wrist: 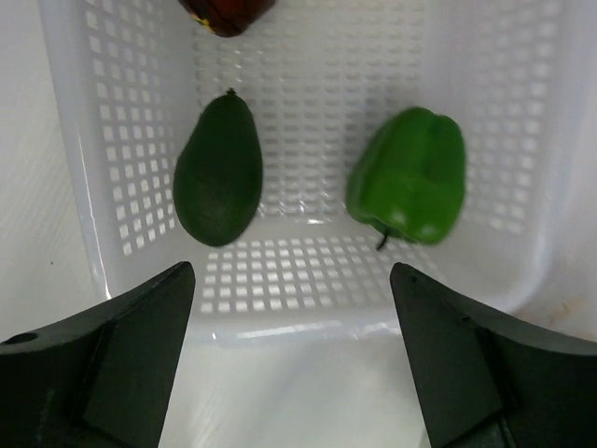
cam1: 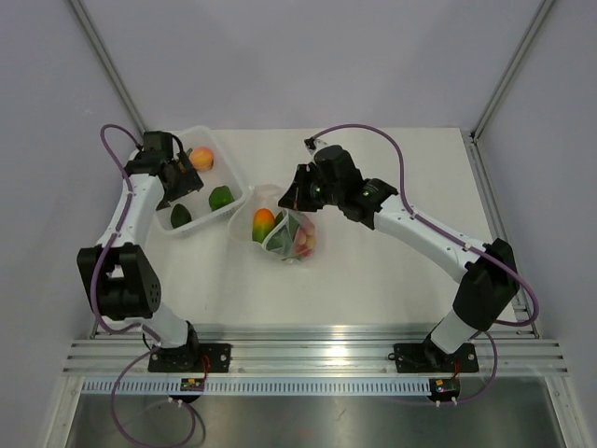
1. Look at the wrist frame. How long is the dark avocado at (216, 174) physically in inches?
4.1 in
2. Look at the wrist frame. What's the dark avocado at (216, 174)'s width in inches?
2.2 in
